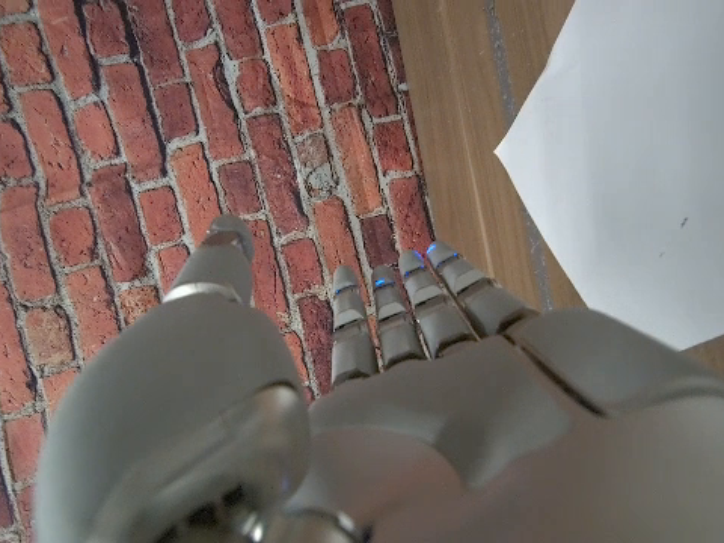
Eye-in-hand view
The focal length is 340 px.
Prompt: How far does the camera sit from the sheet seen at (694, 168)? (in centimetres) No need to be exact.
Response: Around 19 centimetres.

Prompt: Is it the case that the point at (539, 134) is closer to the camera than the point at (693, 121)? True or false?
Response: False.

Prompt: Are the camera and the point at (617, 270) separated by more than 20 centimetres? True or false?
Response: True.

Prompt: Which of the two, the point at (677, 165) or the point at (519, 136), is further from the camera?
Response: The point at (519, 136) lies farther out.

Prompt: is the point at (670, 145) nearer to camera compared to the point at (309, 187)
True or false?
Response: True.

